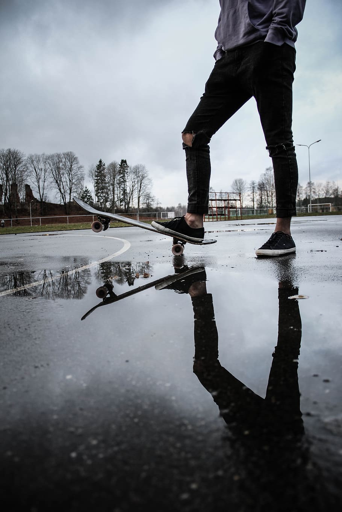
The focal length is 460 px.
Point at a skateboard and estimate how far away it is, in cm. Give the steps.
Location: (138, 224)
Endpoints: (74, 200), (214, 243)
Apparent span = √((214 - 74)² + (243 - 200)²) = 146 px
Physical span ≈ 76.4 cm
Distance = focal length × physical span / apparent span = 460 × 76.4 / 146 = 240.7 cm
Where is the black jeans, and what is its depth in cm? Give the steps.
Location: (228, 99)
Endpoints: (205, 213), (263, 42)
Apparent span = √((263 - 205)² + (213 - 42)²) = 181 px
Physical span ≈ 83.0 cm
Distance = focal length × physical span / apparent span = 460 × 83.0 / 181 = 210.9 cm
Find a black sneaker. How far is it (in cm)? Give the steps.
Location: (180, 229)
Endpoints: (152, 222), (203, 235)
Apparent span = √((203 - 152)² + (235 - 222)²) = 53 px
Physical span ≈ 25.9 cm
Distance = focal length × physical span / apparent span = 460 × 25.9 / 53 = 224.8 cm
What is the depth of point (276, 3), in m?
1.990
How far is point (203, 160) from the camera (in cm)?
222.0
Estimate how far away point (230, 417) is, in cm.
88.4
